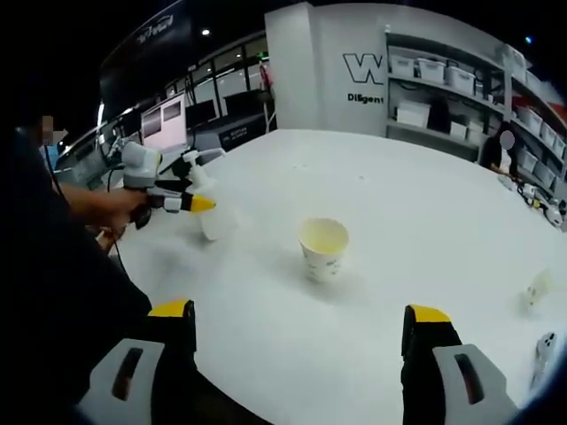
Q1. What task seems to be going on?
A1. Handling a pump bottle with a hand-held gripper.

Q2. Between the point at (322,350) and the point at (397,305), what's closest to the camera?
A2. The closer one is the point at (322,350).

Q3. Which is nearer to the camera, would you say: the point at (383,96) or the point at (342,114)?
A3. Closer: the point at (383,96)

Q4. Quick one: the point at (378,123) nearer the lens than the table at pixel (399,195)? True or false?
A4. false

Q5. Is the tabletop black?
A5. No, it's white.

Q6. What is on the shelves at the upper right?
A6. They hold white storage bins.

